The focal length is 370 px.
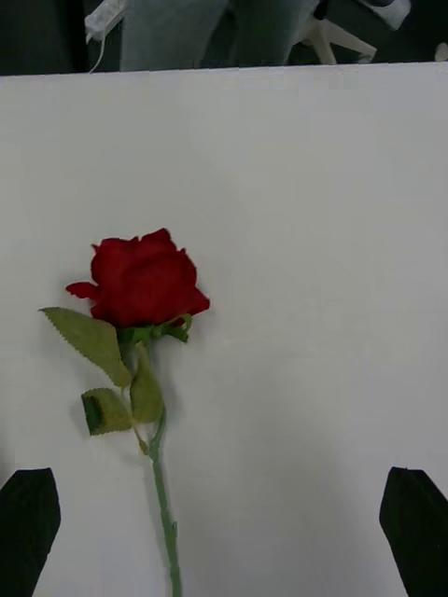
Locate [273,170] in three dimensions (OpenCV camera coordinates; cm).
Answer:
(5.2, -13.2, 37.5)

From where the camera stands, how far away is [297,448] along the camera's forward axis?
28.4 cm

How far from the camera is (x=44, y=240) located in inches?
11.28

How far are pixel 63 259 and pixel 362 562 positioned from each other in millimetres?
321

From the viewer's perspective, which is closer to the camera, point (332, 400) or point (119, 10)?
point (332, 400)

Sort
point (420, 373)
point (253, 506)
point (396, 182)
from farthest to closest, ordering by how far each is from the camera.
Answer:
point (396, 182), point (420, 373), point (253, 506)

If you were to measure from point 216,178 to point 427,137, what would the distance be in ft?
1.007

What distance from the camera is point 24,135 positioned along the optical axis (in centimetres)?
31.3

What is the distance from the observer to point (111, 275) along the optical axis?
241 mm

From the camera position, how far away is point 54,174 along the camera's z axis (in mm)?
308

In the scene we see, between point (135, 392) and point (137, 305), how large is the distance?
6.1 cm

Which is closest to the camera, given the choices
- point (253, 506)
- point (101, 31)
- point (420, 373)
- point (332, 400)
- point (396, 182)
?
point (253, 506)

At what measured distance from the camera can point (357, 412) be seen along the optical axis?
308mm

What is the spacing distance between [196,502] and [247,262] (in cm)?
19.5

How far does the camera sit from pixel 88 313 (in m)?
0.276

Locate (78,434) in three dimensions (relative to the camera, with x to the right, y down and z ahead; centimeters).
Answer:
(-9.7, 9.2, 24.7)

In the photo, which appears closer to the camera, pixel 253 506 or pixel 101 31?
pixel 253 506

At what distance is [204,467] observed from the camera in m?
0.261

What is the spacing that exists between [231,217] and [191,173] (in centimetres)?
5.8

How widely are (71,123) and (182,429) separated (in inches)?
11.17

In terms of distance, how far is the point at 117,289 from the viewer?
0.242 m

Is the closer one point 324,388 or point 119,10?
point 324,388

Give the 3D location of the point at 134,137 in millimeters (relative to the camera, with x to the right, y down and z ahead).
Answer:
(-82, -152, 343)
